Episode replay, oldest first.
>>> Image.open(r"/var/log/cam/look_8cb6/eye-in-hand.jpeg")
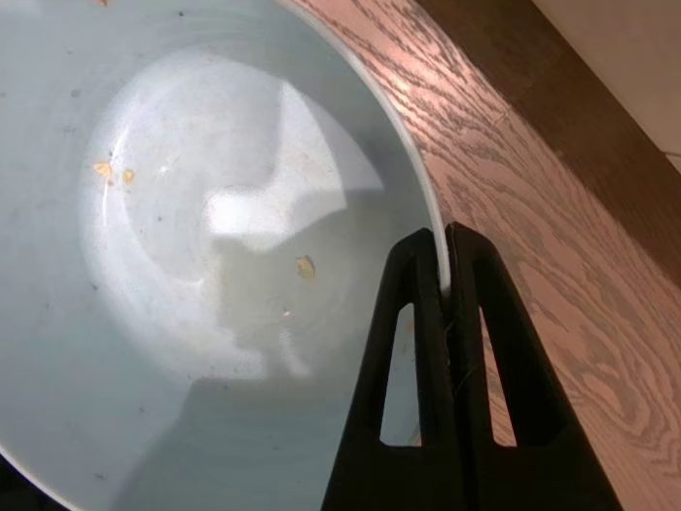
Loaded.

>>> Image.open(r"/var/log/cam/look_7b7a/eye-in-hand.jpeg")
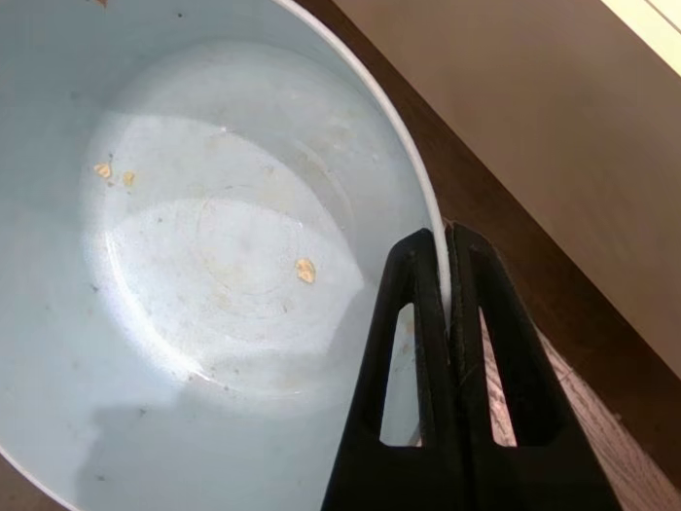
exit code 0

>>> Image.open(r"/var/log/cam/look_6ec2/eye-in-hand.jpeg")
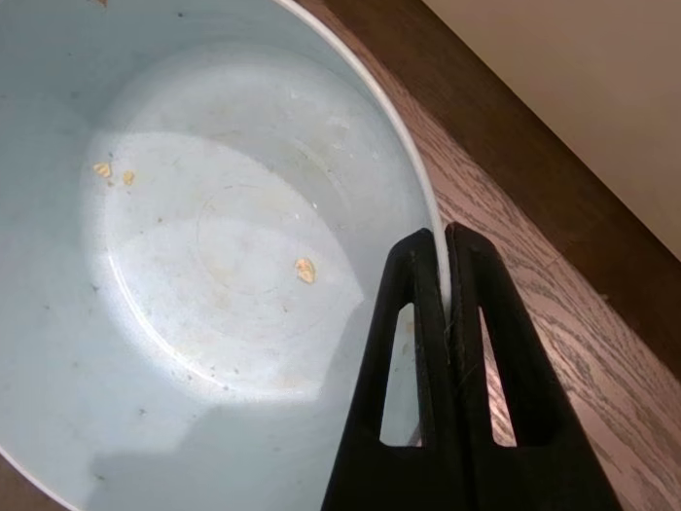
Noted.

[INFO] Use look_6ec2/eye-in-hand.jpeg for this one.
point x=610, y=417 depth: 66.6 cm.
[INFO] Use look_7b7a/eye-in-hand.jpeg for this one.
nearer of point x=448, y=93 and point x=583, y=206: Point x=583, y=206.
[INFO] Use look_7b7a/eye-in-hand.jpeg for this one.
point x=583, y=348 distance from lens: 69.7 cm.
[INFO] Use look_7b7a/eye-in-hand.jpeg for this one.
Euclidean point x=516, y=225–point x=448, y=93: 21.5 cm.
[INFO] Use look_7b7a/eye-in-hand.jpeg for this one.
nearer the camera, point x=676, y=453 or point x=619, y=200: Point x=619, y=200.
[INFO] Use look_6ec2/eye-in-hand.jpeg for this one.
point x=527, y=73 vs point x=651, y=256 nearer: Point x=527, y=73.
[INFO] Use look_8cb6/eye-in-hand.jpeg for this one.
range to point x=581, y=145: 62.9 cm.
